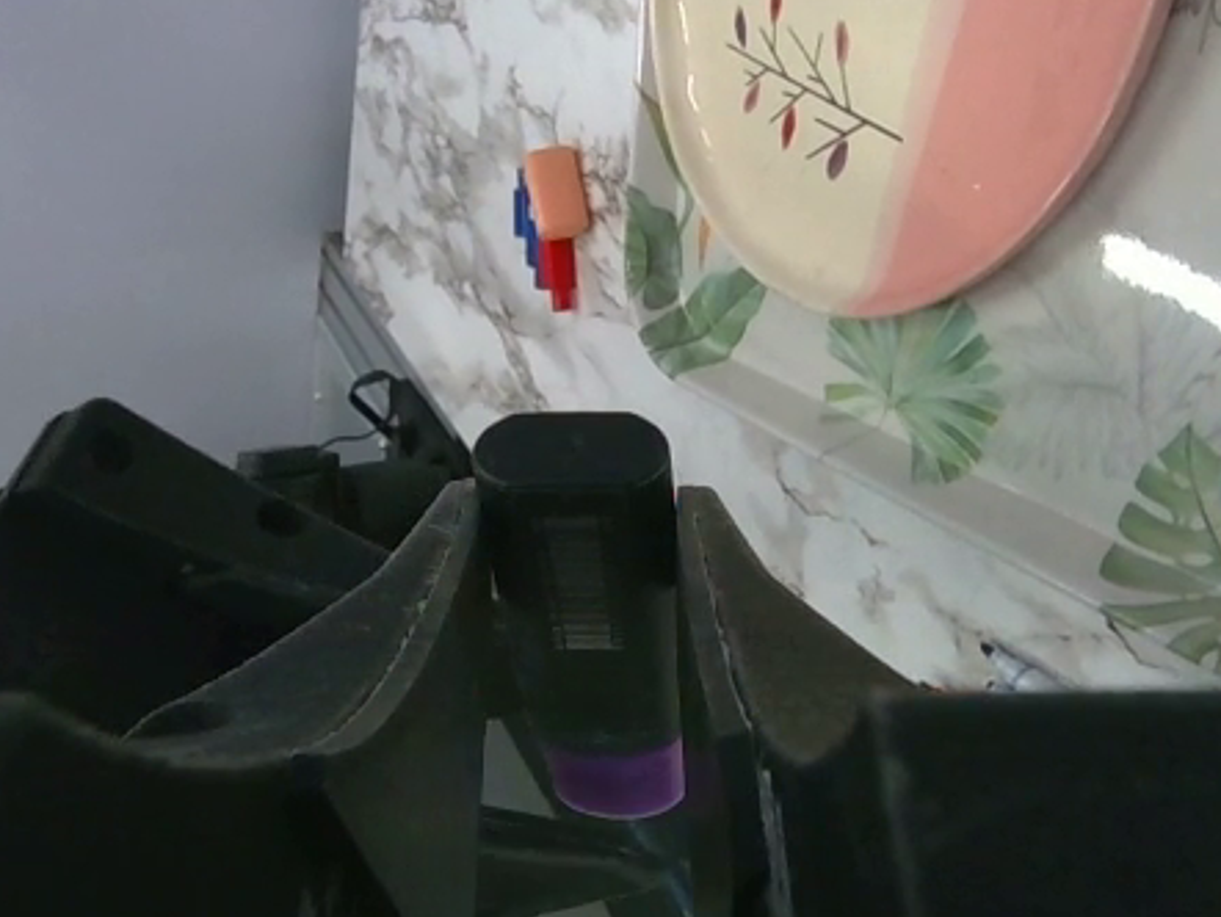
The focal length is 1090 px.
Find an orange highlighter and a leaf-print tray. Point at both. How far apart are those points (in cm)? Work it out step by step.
Orange highlighter: at (551, 172), depth ≈ 48.1 cm
Leaf-print tray: at (1219, 412), depth ≈ 23.7 cm
Difference in the image plane ≈ 19.1 cm
Depth difference = 48.1 − 23.7 = 24.4 cm
Straight-line distance = √(difference in the image plane² + depth difference²) = √(19.1² + 24.4²) = 31.0 cm
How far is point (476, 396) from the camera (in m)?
0.616
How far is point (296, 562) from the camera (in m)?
0.203
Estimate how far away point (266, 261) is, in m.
0.835
